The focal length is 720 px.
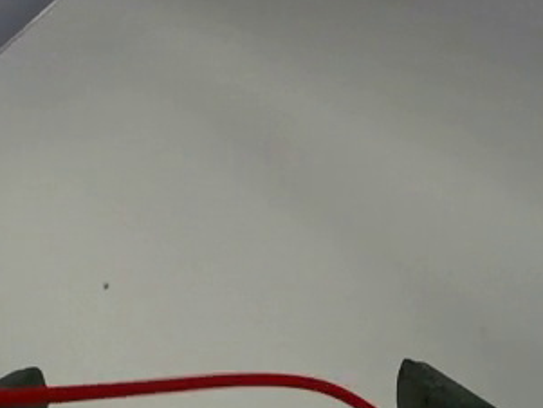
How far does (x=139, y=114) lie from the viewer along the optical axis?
0.58 metres

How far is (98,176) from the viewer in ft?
1.82

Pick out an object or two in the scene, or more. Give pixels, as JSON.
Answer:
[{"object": "cord", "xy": [170, 385]}]

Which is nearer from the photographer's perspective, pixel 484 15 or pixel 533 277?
pixel 533 277

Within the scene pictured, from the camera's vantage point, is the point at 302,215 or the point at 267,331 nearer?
the point at 267,331

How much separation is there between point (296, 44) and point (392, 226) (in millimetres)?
197

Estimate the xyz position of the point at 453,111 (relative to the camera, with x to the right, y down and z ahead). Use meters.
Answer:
(0.117, -0.058, 0.472)

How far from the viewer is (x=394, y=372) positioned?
0.38 m

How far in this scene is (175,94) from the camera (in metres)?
0.58

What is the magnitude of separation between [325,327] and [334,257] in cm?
4.8

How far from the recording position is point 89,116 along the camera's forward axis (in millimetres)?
606

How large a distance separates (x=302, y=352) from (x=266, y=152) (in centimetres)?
16.2

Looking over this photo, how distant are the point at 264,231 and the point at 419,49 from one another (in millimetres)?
173

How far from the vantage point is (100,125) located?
23.34 inches

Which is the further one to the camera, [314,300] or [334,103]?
[334,103]

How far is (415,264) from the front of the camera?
41.2 centimetres

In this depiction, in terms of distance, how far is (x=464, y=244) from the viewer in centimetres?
41.0

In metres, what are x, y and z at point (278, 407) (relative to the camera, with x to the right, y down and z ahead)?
(0.004, 0.112, 0.386)
